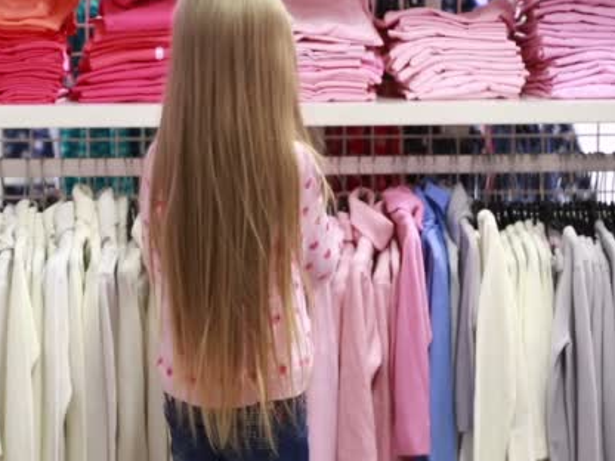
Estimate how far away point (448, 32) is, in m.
2.994
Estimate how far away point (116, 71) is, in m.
2.922
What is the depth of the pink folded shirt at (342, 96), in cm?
290.4
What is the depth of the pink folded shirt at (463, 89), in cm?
292.6
